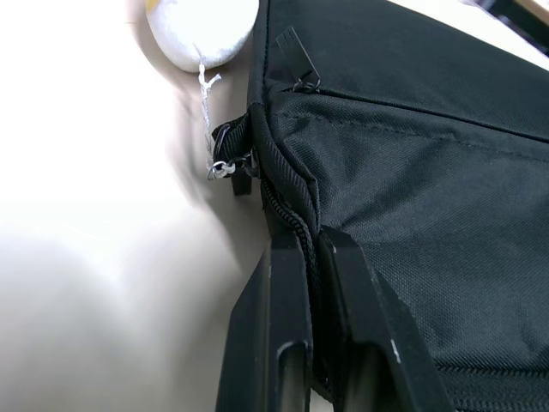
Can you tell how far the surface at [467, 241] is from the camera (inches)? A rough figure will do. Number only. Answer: 5
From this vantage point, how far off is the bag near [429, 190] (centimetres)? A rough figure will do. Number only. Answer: 12
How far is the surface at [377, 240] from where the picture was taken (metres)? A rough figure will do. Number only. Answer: 0.11
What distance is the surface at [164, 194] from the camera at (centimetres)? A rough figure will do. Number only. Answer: 13
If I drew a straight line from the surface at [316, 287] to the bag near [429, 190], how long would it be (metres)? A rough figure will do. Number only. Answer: 0.07
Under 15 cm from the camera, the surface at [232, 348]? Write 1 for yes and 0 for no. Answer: 1
